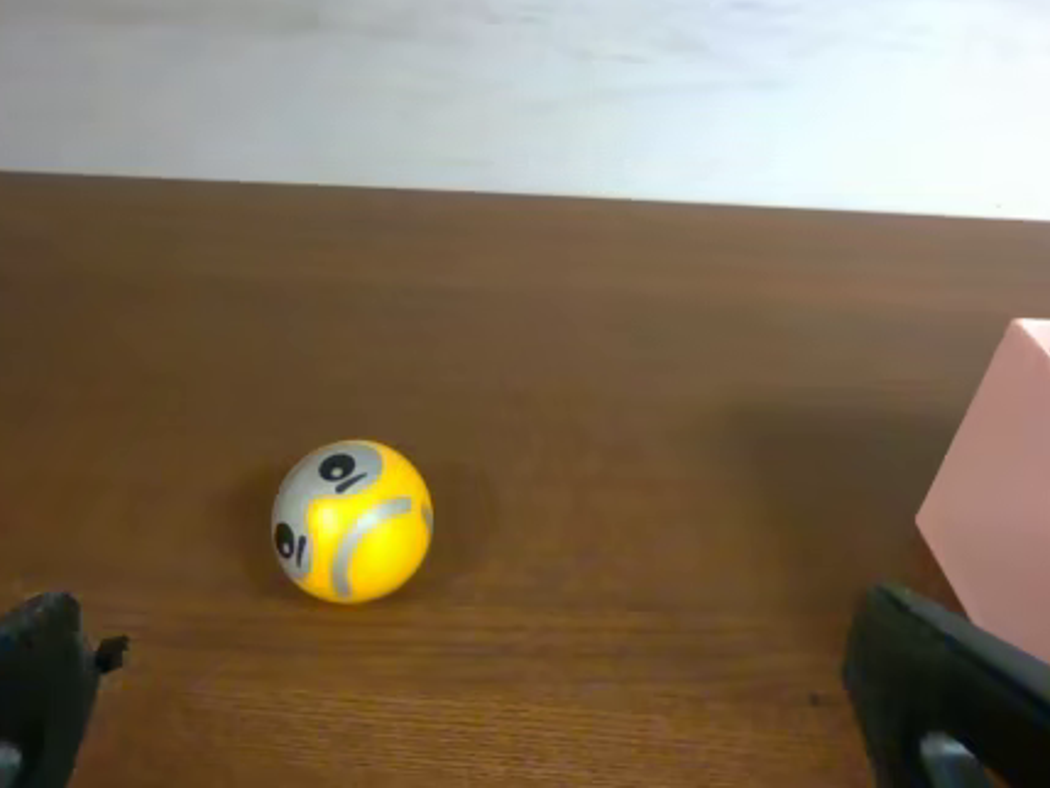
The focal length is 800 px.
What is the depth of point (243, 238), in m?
0.548
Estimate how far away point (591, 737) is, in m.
0.257
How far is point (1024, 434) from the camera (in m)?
0.272
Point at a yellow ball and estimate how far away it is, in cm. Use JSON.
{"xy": [353, 505], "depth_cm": 26.8}
